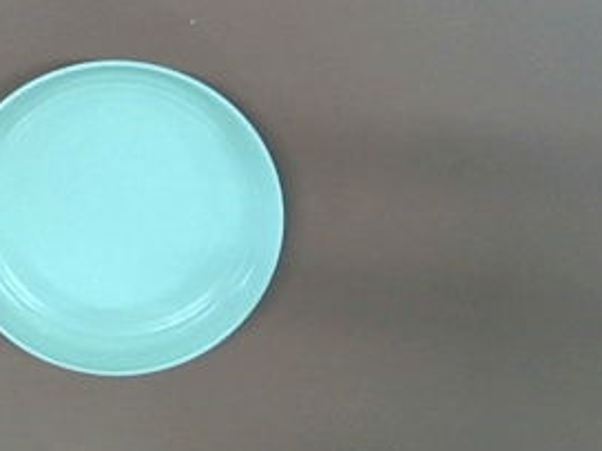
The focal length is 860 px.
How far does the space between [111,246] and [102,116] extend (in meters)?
0.083

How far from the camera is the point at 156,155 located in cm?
51.2

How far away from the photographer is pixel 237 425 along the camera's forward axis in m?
0.588

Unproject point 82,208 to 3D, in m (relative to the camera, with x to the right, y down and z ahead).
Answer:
(-0.134, -0.010, 0.515)

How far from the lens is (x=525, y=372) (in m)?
0.609

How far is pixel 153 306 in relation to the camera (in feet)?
1.780

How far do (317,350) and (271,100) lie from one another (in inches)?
6.73

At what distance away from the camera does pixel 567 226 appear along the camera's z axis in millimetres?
577

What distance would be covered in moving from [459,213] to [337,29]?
0.142 meters

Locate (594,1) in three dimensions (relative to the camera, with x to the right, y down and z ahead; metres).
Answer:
(0.170, -0.133, 0.529)

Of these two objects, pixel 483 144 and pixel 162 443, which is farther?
pixel 162 443

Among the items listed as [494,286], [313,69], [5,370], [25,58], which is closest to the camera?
[25,58]

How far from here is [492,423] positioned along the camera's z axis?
618mm

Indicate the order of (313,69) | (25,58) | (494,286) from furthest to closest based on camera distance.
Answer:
(494,286), (313,69), (25,58)

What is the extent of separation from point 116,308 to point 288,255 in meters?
0.115

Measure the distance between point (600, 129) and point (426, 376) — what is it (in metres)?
0.193

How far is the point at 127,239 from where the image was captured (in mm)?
527

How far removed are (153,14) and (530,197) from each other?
0.261m

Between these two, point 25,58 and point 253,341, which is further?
point 253,341

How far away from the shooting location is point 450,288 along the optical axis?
1.897ft

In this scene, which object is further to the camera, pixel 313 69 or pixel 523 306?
pixel 523 306

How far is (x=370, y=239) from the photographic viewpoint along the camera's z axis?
55.8cm

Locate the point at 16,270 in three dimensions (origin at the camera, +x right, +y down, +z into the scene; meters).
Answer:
(-0.177, 0.029, 0.517)
